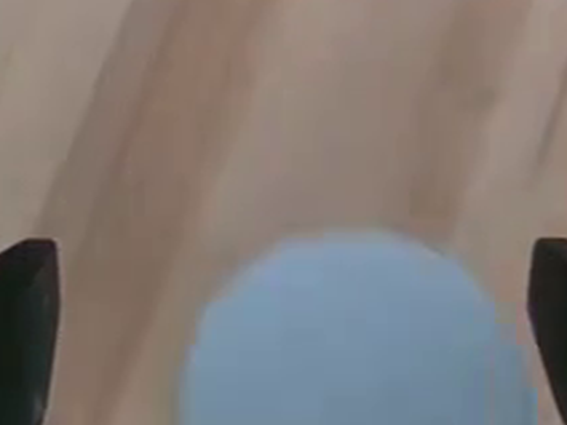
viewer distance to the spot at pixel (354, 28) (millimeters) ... 169
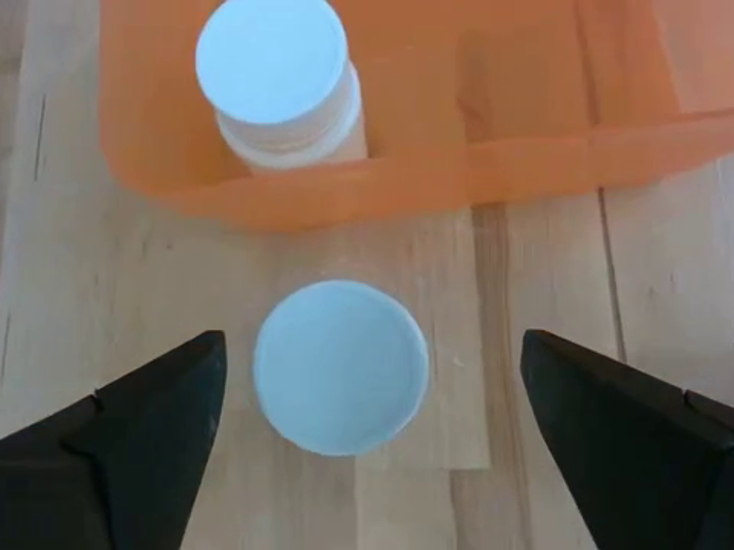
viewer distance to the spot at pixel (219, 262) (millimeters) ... 179
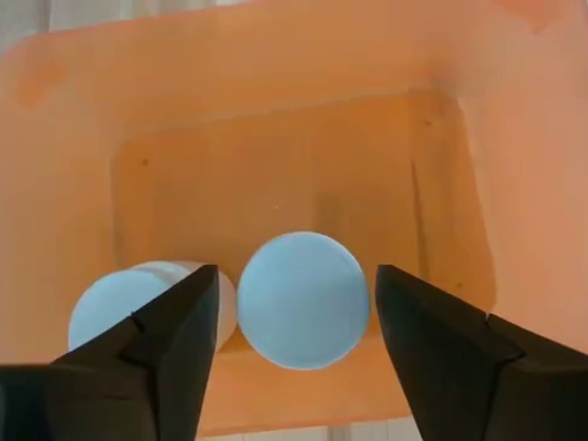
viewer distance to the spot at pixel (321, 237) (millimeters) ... 111
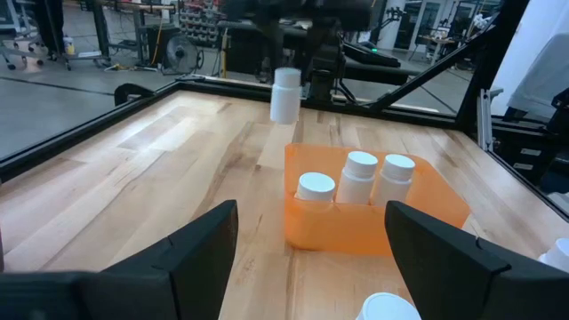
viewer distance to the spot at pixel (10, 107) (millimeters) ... 2231
